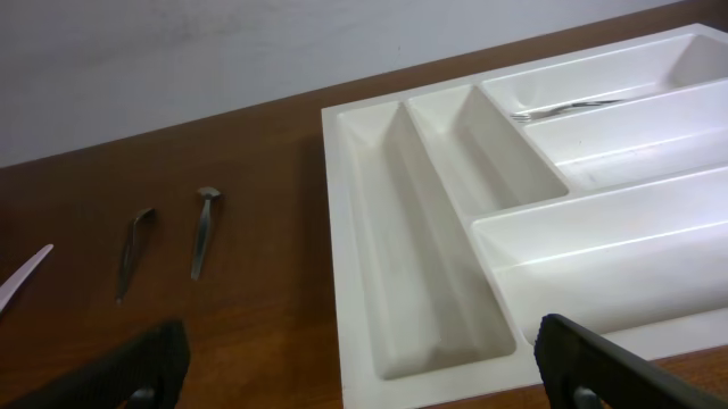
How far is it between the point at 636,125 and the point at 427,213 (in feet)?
0.692

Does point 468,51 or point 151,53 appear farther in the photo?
point 468,51

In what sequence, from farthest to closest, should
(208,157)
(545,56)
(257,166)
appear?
1. (545,56)
2. (208,157)
3. (257,166)

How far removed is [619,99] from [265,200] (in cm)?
42.0

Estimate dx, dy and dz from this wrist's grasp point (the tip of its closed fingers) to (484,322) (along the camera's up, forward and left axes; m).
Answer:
(-0.044, 0.150, -0.080)

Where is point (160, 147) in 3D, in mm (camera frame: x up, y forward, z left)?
(87, 548, 306)

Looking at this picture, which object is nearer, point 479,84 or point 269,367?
point 269,367

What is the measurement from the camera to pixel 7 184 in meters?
0.550

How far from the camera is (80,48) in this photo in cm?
53.2

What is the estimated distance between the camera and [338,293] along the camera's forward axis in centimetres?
24.5

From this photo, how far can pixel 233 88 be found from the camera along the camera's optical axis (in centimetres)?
59.4

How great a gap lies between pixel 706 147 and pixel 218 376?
0.452m

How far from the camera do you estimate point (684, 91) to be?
32.4cm

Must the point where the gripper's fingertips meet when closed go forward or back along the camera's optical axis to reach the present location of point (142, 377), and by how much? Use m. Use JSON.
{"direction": "back", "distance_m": 0.019}

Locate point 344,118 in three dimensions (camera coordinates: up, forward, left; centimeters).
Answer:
(10.0, 42.6, 2.5)

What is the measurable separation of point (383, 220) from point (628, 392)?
0.290 m

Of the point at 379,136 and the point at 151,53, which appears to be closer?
the point at 379,136

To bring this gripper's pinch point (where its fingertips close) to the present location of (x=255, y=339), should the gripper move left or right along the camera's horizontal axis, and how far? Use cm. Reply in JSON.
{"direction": "left", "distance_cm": 8.1}

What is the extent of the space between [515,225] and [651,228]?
109 mm

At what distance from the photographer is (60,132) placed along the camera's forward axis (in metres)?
0.591

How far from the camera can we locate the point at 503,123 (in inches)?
13.95

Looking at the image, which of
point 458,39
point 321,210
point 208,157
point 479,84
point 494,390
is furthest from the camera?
point 458,39

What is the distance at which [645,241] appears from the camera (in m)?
0.280

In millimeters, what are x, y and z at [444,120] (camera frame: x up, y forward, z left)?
(98, 429, -91)

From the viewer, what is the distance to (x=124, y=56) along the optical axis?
54.6cm

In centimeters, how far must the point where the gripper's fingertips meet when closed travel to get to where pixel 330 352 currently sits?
17.2

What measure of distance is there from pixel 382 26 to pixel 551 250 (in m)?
0.443
